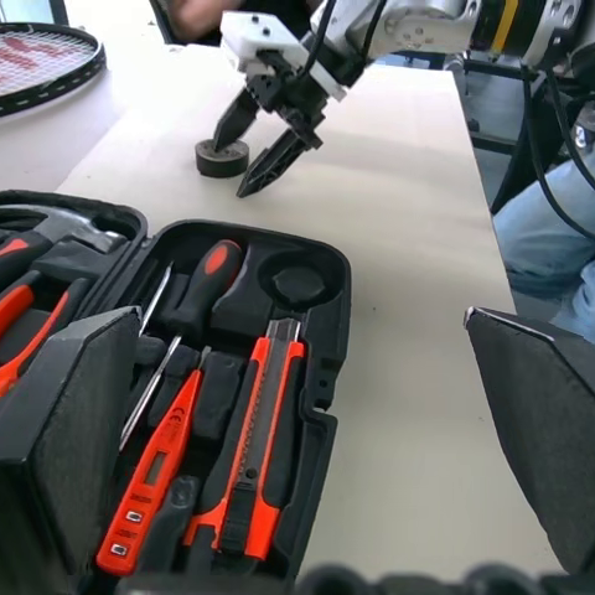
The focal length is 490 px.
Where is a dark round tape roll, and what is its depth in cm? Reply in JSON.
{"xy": [229, 161], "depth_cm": 46.1}
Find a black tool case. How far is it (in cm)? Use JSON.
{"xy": [11, 515], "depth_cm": 6.1}
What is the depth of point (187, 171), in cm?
47.3
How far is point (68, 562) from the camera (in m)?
0.07
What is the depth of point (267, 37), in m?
0.33
